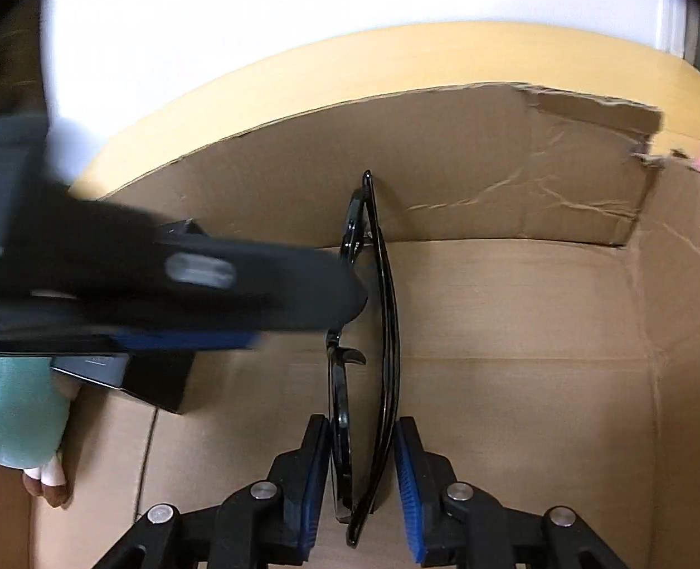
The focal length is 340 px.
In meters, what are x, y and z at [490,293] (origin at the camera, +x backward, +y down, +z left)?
(-0.195, 0.004, -0.084)

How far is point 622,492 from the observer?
0.109 metres

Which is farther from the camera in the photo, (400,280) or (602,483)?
(400,280)

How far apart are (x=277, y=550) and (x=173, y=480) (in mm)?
179

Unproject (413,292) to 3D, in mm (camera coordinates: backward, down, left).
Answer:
(-211, 5, -40)

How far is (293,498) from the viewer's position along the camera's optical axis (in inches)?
2.77

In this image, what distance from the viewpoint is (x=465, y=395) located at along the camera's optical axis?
0.167m

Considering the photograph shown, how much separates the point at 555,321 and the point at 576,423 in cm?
6.1

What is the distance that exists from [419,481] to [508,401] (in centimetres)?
10.6

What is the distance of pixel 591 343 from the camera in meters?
0.159

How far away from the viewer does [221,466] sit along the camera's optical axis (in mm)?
181

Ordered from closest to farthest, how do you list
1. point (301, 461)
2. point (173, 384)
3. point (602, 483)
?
point (301, 461) → point (602, 483) → point (173, 384)

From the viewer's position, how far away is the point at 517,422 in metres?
0.151

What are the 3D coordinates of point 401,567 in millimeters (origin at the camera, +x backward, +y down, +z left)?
(-125, 138, -25)

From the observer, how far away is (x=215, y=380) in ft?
0.709

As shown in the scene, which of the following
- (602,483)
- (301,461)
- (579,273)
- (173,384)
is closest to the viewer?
(301,461)

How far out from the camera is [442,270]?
214mm

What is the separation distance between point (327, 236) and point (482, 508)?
20.7cm

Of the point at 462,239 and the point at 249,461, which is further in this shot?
the point at 462,239

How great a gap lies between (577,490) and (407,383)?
112 mm

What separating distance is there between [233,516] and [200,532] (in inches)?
0.44

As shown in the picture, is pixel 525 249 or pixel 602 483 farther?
pixel 525 249

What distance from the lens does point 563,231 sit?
0.197 metres
